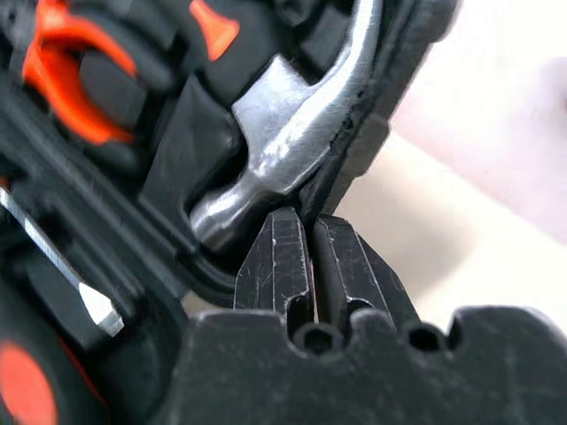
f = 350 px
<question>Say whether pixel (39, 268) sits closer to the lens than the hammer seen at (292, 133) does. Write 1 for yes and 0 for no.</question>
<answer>0</answer>
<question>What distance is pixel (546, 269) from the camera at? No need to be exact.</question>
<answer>18 cm</answer>
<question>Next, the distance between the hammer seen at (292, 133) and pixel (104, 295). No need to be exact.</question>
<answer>10 cm</answer>
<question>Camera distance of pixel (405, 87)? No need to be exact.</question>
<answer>9 cm</answer>
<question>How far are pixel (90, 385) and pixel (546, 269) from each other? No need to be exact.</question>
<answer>22 cm</answer>
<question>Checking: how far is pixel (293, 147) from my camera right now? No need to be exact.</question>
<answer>10 cm</answer>
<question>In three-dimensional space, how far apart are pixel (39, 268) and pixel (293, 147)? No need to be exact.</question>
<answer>12 cm</answer>
